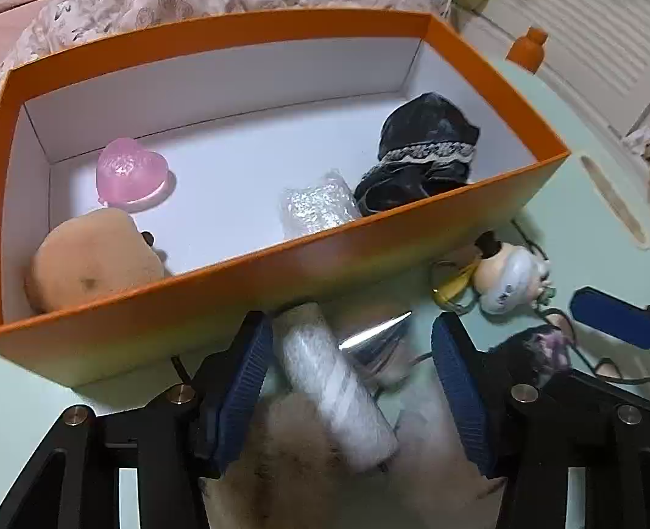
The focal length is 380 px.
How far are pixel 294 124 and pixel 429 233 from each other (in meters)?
0.114

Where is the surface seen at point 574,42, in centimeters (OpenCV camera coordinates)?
(56.5, -49.2, 59.9)

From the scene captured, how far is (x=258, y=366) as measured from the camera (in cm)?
10.6

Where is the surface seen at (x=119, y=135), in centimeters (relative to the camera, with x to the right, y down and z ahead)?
(-11.4, -6.7, 17.4)

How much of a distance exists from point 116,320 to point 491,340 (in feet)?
0.529

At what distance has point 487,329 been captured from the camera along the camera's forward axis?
172 mm

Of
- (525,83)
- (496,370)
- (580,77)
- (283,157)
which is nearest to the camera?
(496,370)

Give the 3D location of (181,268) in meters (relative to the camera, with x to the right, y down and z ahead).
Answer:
(-0.063, 0.003, 0.157)

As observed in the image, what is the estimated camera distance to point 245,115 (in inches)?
8.02

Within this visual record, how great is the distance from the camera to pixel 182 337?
0.405 ft

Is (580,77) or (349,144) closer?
(349,144)

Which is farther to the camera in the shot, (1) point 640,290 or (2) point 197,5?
(2) point 197,5

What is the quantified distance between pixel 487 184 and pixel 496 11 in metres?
0.980

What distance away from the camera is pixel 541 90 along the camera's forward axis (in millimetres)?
306

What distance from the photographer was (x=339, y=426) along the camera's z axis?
12.0cm

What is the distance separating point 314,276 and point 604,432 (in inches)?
3.86

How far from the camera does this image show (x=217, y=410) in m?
0.076

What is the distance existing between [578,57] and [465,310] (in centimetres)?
82.1

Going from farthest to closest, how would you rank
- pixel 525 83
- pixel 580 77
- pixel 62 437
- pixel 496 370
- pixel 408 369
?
pixel 580 77 → pixel 525 83 → pixel 408 369 → pixel 496 370 → pixel 62 437

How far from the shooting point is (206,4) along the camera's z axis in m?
0.414

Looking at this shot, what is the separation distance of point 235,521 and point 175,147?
176 mm

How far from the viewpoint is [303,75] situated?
0.626 feet

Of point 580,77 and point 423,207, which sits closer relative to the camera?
point 423,207
